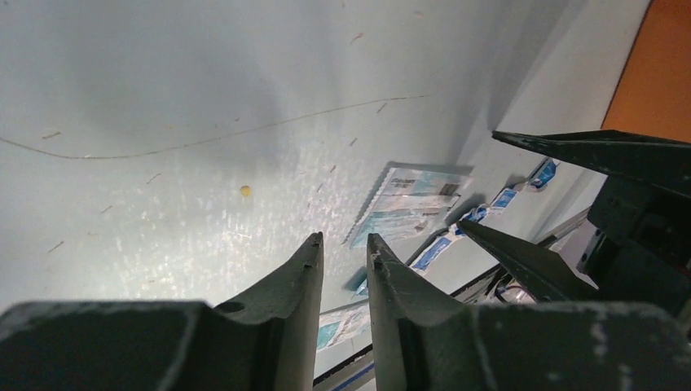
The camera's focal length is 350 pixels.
Judge whether the point at 383,253 lies more than 0.2m away from the camera.
No
Judge whether the point at 541,75 lies more than 0.1m away from the camera.
Yes
Judge whether the point at 456,40 lies more than 0.08m away from the camera.
Yes
Judge whether the point at 534,145 lies more than 0.46m away from the camera.
No
Judge whether the point at 570,250 lies more than 0.46m away from the camera.
Yes
Judge whether the point at 572,66 lies more than 0.6m away from the camera.
No
How far is the point at 461,348 from me, looking through this camera, in m?
0.038m
